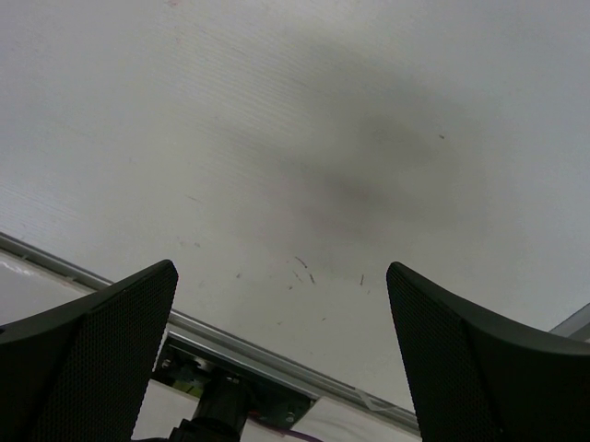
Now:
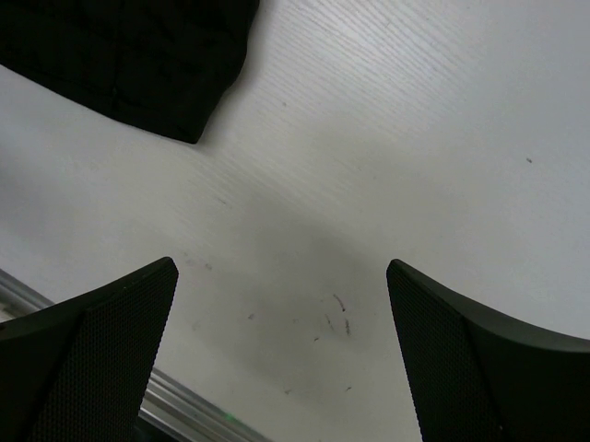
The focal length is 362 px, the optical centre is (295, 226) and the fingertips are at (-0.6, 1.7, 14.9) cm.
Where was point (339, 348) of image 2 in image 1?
[309, 292]
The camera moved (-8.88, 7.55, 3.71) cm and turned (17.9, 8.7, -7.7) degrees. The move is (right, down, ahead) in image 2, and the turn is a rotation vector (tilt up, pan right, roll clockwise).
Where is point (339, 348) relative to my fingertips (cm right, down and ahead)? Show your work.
In image 1: (309, 292)
Lens distortion: small
With the camera's turn undone = (309, 292) rotated by (-17.9, -8.7, 7.7) degrees = (233, 419)
Shift in x = 233 − 339 = -106 px
Pixels from centre = 233 − 295 = -62 px
Depth = (focal length × move right − pixels from centre × move ahead) ÷ shift = (362 × (-8.88) − (-62) × 3.71) ÷ (-106) = (-3214.56 − (-230.02)) ÷ (-106) = -2984.54 ÷ (-106) = 28.2 cm
Right of the camera = (x − centre x) × depth ÷ focal length = (339 − 295) × 28.2 ÷ 362 = 3.4 cm
Down from the camera = (y − centre y) × depth ÷ focal length = (348 − 226) × 28.2 ÷ 362 = 9.5 cm
From the fingertips = (right, down, depth) − fingertips = (3.4, 9.5, 28.2) − (-0.6, 1.7, 14.9) = (4.0, 7.8, 13.3) cm
If I closed now, would that point be between the fingertips? no
